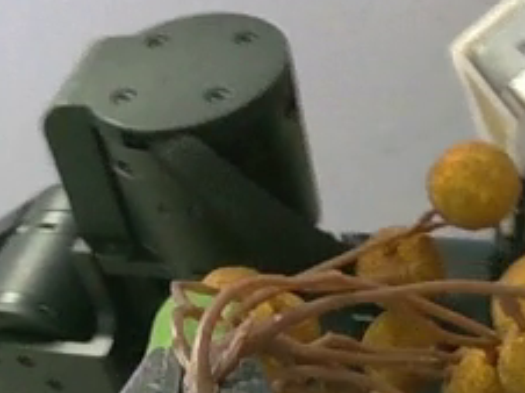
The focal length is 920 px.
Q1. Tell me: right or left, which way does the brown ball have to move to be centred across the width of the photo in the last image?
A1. Left.

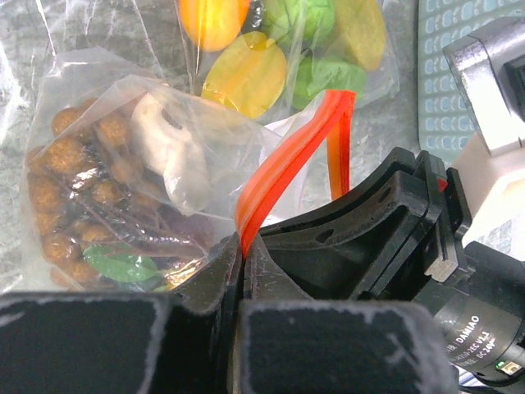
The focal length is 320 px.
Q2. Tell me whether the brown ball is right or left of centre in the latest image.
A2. Left.

